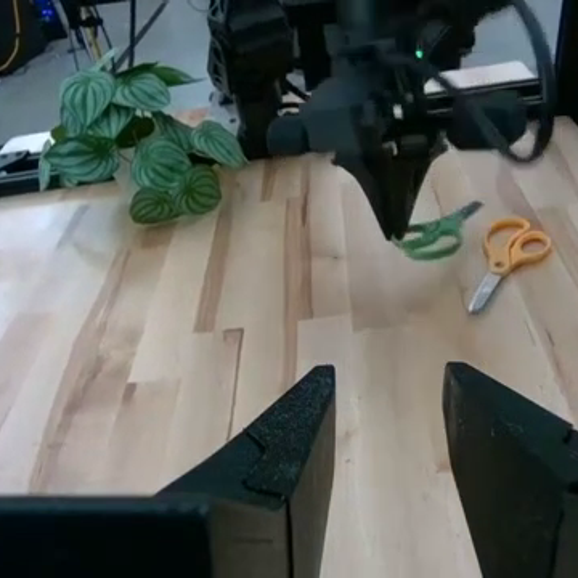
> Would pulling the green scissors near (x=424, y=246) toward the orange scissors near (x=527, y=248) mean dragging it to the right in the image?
yes
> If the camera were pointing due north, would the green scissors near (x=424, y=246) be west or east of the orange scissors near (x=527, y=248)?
west
